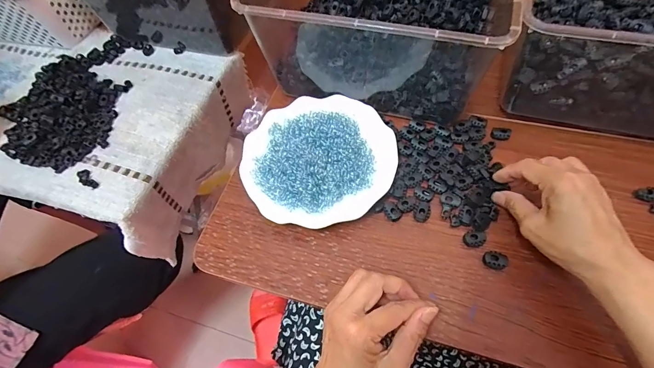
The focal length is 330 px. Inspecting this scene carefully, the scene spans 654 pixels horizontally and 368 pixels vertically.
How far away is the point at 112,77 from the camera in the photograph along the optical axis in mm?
567

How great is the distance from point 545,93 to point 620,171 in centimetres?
12.2

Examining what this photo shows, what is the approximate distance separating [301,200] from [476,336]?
0.715 ft

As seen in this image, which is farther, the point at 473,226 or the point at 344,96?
the point at 344,96

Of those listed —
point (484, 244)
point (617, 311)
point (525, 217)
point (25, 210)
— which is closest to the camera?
point (617, 311)

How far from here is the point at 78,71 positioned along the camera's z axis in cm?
56.8

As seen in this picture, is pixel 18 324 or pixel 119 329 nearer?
pixel 18 324

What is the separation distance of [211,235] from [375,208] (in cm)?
19.4

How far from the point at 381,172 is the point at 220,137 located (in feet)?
1.172

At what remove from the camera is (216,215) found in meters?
0.397

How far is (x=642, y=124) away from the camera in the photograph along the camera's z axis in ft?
1.173

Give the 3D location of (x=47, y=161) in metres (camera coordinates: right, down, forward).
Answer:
(-0.402, -0.033, 0.474)

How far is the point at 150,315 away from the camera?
2.771ft

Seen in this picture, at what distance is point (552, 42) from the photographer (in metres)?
0.379

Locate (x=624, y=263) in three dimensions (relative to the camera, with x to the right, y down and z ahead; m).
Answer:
(0.231, 0.062, 0.256)

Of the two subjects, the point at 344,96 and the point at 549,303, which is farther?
the point at 344,96

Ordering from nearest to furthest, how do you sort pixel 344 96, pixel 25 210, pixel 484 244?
pixel 484 244 < pixel 344 96 < pixel 25 210

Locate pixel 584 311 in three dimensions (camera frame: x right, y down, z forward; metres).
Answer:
(0.241, 0.119, 0.307)

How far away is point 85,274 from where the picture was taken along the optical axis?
0.478 metres

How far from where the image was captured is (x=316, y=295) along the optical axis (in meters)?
0.342

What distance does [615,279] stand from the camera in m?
0.256

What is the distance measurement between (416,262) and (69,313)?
48.5cm

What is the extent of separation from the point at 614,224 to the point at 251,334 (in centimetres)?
73.6
